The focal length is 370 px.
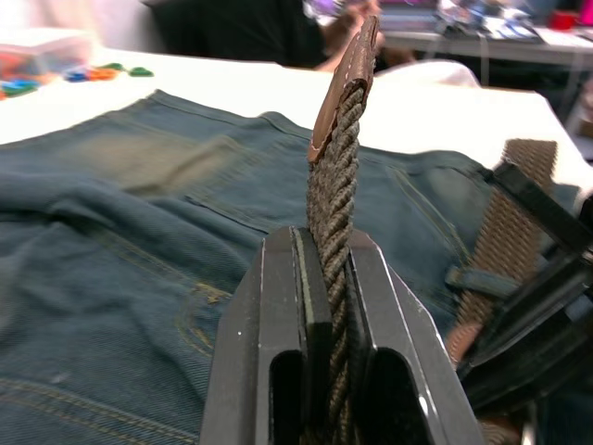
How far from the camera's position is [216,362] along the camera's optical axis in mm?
57

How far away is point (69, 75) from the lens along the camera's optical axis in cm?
57.8

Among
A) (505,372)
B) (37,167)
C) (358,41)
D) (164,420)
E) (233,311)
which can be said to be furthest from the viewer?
(37,167)

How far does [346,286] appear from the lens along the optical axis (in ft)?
0.223

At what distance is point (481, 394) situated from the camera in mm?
122

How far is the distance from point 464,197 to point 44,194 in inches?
12.01

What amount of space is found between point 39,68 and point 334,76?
63.1 cm

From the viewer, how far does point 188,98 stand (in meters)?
0.510

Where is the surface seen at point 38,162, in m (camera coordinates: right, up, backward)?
(-0.240, 0.055, -0.337)

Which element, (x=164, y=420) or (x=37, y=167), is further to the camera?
(x=37, y=167)

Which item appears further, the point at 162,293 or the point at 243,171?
the point at 243,171

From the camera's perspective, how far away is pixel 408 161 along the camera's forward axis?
34.2 cm

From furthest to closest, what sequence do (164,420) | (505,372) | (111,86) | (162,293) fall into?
1. (111,86)
2. (162,293)
3. (164,420)
4. (505,372)

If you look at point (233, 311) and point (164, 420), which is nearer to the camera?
point (233, 311)

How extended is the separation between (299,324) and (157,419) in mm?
134

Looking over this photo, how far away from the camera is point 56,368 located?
0.577 feet

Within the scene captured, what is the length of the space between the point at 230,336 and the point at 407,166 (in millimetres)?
309

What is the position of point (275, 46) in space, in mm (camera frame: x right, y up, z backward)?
(-45, 403, -837)

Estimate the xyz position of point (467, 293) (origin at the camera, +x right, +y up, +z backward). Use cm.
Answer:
(9.6, -4.0, -20.1)

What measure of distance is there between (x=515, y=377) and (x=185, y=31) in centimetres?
93.8

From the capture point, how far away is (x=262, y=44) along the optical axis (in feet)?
2.728

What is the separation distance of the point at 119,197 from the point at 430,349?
0.243 metres

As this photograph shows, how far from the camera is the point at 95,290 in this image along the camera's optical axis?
21.3 cm
